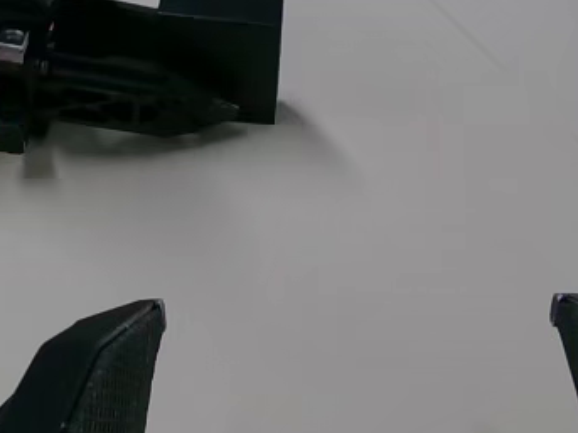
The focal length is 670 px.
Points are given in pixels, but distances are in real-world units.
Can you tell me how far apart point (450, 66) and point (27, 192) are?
0.192m

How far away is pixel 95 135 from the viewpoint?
263 millimetres

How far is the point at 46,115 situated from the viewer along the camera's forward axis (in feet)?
0.802

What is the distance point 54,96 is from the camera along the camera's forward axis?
0.785ft

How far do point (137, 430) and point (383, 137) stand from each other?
0.203 m

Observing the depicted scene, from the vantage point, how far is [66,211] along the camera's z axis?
0.780 ft

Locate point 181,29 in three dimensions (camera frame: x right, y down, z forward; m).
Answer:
(-0.038, -0.067, 0.246)

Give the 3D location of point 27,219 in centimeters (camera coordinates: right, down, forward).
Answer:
(-9.0, 0.1, 23.5)

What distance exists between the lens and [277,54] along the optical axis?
0.256 m

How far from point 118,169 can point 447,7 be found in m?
0.200

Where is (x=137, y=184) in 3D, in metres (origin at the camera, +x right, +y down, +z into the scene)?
(-0.055, -0.012, 0.248)

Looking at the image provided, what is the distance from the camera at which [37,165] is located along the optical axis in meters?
0.251

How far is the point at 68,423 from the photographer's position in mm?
66

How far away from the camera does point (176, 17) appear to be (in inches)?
9.59

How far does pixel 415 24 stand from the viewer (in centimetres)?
34.1
